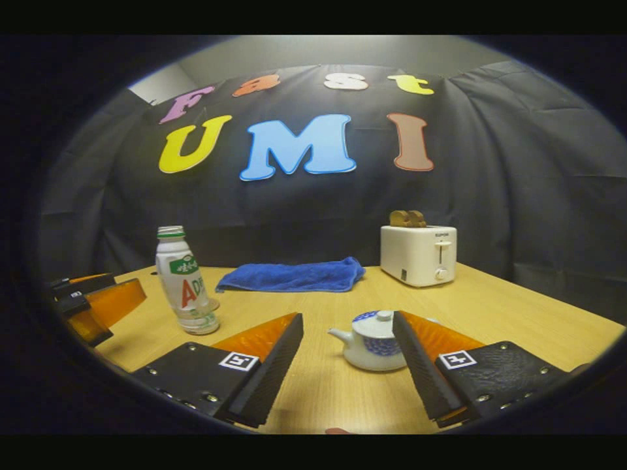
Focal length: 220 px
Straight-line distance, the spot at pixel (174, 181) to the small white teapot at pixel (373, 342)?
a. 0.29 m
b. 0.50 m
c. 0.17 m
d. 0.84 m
d. 0.84 m
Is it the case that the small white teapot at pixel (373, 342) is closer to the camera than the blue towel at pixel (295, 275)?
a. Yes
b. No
a. Yes
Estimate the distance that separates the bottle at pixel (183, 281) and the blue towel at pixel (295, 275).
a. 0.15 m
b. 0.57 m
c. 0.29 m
c. 0.29 m
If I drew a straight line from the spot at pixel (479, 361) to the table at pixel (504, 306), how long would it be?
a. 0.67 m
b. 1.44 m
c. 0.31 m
c. 0.31 m
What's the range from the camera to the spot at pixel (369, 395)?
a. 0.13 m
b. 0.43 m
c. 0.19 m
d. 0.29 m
a. 0.13 m
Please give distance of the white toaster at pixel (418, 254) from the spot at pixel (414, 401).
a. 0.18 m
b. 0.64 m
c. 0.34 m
c. 0.34 m
